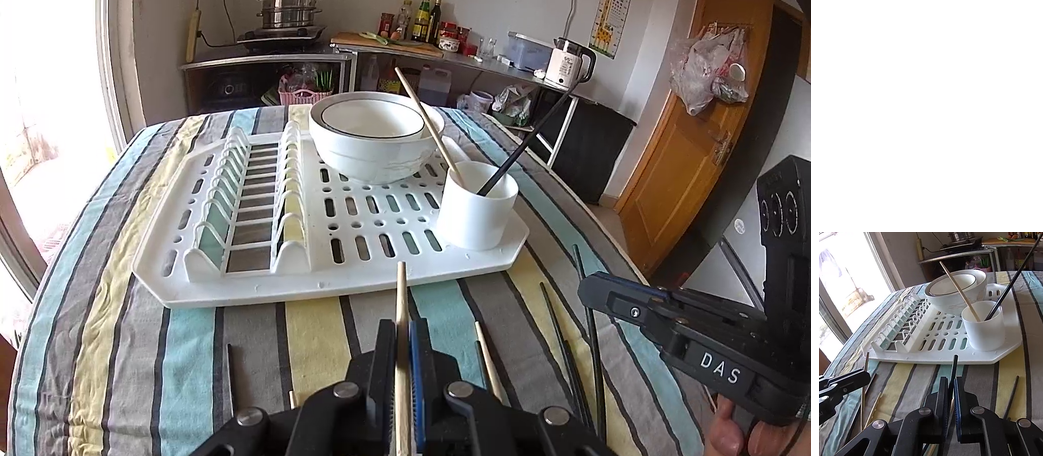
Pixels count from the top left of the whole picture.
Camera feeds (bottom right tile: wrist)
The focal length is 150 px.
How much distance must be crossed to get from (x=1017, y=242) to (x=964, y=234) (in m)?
0.487

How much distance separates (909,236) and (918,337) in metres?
1.270

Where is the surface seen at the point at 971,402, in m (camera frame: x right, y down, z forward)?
(0.024, 0.036, 0.083)

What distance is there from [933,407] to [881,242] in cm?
132.8

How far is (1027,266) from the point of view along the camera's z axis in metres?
1.045

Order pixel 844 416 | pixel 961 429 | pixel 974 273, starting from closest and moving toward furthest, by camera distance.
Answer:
pixel 961 429
pixel 844 416
pixel 974 273

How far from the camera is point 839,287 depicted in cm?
226.7

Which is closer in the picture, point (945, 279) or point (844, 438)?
point (844, 438)

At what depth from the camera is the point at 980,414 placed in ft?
0.232

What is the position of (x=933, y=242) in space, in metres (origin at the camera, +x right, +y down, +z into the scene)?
(-0.007, -1.105, 1.363)

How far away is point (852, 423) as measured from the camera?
0.771ft

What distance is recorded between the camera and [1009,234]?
97.4 cm

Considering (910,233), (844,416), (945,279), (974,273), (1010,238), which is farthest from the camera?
(910,233)

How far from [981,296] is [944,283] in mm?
120

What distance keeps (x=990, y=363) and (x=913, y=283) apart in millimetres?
1289

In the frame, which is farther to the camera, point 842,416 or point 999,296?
point 999,296

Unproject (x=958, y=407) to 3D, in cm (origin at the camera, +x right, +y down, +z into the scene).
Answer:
(1.5, 3.7, 8.0)

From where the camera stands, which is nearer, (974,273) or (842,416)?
(842,416)

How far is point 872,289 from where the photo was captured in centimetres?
276.4

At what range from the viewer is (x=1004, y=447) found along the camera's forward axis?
0.045 m

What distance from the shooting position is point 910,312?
446 mm

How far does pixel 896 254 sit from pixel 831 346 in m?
0.913

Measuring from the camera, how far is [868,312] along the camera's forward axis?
3.066 metres
